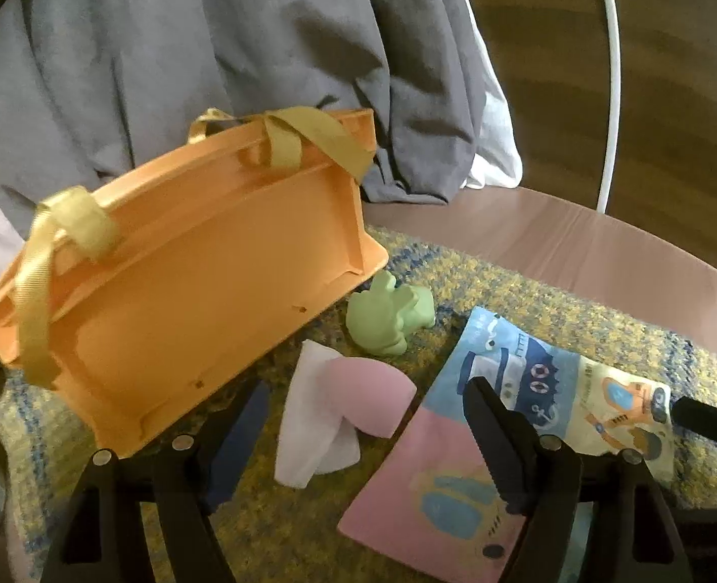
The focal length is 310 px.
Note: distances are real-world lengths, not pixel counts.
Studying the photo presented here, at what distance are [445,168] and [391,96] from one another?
0.412 ft

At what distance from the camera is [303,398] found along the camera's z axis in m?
0.158

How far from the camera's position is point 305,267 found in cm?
22.4

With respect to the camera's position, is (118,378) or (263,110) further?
(263,110)

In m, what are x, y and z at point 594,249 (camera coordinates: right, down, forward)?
(0.269, -0.050, 0.277)

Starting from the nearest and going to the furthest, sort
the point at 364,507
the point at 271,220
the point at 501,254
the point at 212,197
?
the point at 364,507 → the point at 212,197 → the point at 271,220 → the point at 501,254

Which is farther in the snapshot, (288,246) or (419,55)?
(419,55)

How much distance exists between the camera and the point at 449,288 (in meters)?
0.250

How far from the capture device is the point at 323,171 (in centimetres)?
19.4

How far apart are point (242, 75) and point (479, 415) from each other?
435 mm

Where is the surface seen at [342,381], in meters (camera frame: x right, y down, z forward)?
(-0.009, 0.046, 0.154)

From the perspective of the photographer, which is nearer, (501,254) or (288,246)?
(288,246)

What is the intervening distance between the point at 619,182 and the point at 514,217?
0.619 ft

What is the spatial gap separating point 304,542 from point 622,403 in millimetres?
198

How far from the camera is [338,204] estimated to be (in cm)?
22.1

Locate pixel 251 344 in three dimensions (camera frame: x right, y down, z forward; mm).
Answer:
(-75, 37, 205)

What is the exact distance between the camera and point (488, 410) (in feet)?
0.277

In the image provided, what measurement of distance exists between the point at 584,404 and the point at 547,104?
1.348 ft

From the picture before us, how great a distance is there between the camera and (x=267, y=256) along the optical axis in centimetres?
19.5

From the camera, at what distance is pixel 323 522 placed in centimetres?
12.2

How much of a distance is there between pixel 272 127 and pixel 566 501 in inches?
7.48

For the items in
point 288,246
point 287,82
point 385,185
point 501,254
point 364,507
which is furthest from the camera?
point 385,185

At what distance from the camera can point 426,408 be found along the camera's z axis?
160mm
